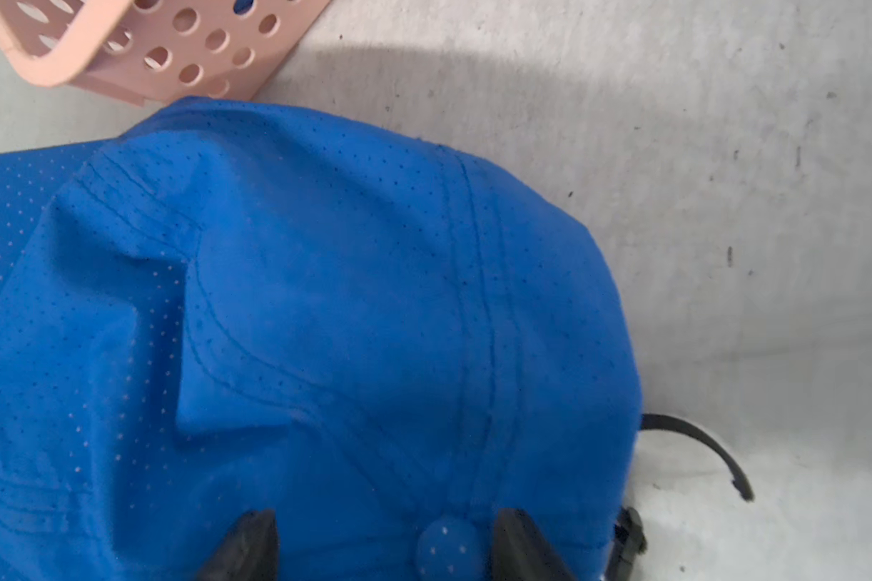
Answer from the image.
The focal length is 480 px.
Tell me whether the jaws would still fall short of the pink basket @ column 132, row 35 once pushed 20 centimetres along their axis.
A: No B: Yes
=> A
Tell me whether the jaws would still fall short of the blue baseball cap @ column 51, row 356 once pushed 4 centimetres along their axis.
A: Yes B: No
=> B
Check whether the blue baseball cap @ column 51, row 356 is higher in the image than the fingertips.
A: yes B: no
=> A
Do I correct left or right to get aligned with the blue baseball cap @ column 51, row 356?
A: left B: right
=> A
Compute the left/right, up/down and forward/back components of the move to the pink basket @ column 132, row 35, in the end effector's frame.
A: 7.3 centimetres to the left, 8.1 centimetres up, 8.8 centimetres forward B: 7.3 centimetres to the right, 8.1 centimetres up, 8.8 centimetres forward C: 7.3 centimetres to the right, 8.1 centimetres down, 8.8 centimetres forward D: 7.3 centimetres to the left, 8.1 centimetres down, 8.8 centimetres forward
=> A
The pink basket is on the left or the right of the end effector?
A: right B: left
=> B
